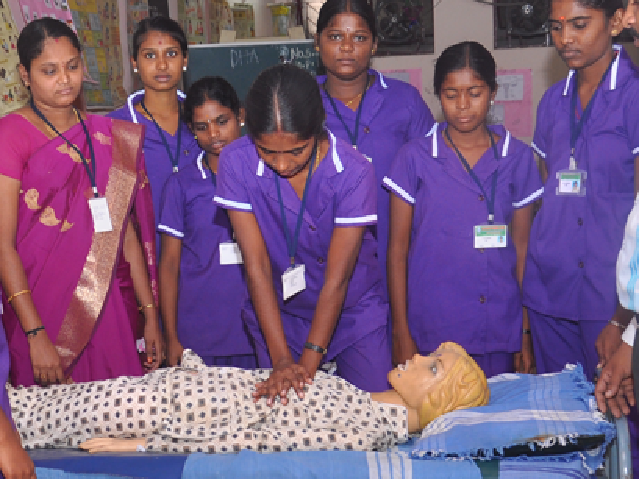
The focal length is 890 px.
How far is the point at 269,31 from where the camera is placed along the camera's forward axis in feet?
27.2

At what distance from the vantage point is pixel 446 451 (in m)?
2.04

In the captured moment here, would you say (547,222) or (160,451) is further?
(547,222)

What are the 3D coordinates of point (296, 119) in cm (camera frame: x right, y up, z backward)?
(-6, 32, -236)

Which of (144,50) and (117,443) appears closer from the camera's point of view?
(117,443)

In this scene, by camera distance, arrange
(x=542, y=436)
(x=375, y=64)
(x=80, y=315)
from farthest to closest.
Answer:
(x=375, y=64) → (x=80, y=315) → (x=542, y=436)

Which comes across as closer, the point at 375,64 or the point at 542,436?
the point at 542,436

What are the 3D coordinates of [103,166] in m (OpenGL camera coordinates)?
(-0.64, 0.22, -2.63)

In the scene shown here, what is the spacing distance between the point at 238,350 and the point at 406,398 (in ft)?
2.55

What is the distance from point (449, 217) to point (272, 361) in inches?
28.5

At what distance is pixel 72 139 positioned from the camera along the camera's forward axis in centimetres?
257

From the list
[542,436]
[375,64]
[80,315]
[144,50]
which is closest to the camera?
[542,436]

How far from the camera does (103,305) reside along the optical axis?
2571 millimetres

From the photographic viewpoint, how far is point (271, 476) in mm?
1964

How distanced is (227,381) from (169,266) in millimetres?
756

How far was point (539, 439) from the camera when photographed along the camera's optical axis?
2.03 m

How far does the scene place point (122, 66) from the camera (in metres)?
5.33

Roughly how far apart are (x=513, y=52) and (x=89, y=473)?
6.36 metres

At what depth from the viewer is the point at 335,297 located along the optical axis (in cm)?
245

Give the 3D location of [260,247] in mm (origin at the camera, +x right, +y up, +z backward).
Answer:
(-169, -22, -2519)

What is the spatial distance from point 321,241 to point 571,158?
77 cm

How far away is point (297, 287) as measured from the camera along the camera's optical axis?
252 cm

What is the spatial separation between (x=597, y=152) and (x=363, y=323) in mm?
819
